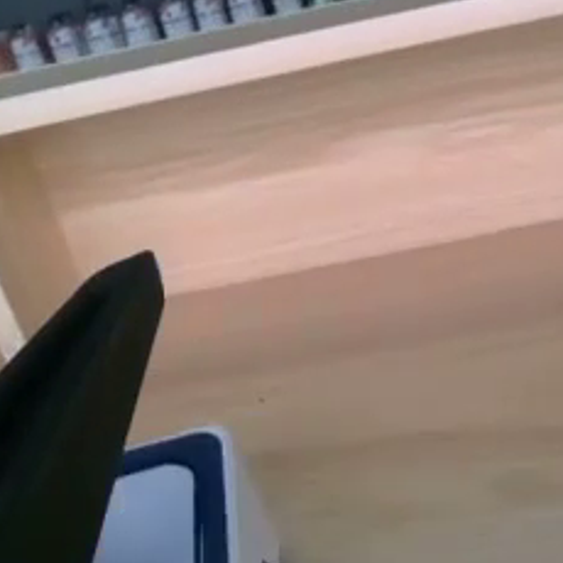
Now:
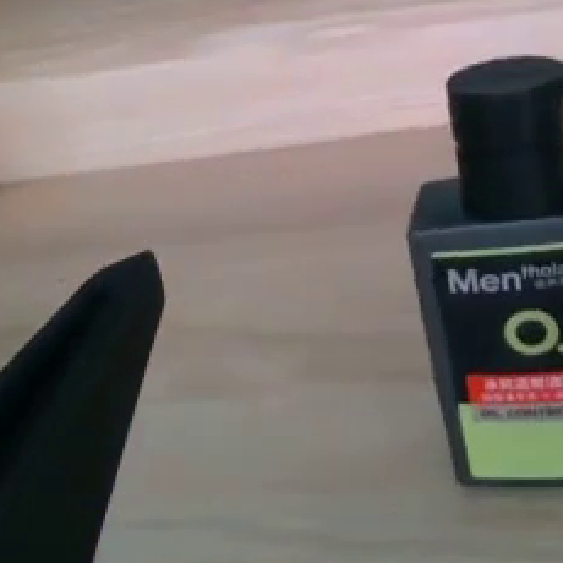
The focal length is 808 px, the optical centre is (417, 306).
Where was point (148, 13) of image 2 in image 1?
[297, 120]
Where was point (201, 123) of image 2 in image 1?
[340, 229]
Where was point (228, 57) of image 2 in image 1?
[377, 160]
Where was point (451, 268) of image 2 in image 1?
out of view
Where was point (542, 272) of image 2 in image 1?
out of view
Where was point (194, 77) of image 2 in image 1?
[339, 182]
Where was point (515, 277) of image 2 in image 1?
out of view
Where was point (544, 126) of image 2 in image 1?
out of view
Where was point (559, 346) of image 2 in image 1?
out of view
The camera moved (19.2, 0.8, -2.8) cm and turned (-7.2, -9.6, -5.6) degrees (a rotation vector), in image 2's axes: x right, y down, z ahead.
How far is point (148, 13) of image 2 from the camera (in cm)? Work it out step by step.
Match in image 1: (297, 120)
Lens distortion: small
Corrected for the turn = (297, 120) rotated by (7.2, 9.6, 5.6) degrees = (456, 7)
Disparity in x = 456 - 148 = 308 px
Pixels from centre = 456 - 417 = 39 px
Depth = (focal length * move right - pixels from centre * move ahead) / disparity = (808 * 19.2 - 39 * (-2.8)) / 308 = (15513.6 - (-109.2)) / 308 = 15622.8 / 308 = 50.7 cm
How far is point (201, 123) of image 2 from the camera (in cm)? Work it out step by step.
Match in image 1: (340, 229)
Lens distortion: small
Corrected for the turn = (340, 229) rotated by (7.2, 9.6, 5.6) degrees = (489, 124)
Disparity in x = 489 - 201 = 288 px
Pixels from centre = 489 - 417 = 72 px
Depth = (focal length * move right - pixels from centre * move ahead) / disparity = (808 * 19.2 - 72 * (-2.8)) / 288 = (15513.6 - (-201.6)) / 288 = 15715.2 / 288 = 54.6 cm
